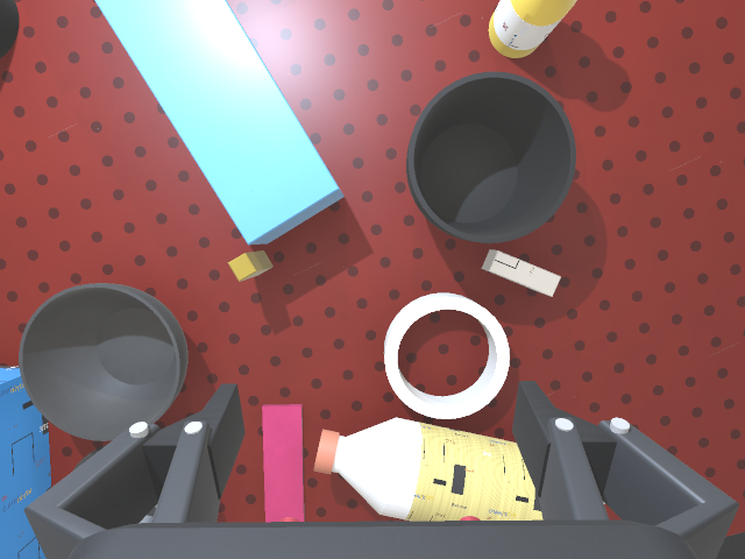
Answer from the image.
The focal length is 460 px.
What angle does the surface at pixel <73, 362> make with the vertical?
35 deg
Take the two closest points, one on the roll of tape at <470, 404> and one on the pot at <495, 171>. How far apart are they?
46 millimetres
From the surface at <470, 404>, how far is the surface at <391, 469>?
81 millimetres
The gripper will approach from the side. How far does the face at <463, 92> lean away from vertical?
3 deg
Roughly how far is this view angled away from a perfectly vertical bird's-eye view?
5 deg
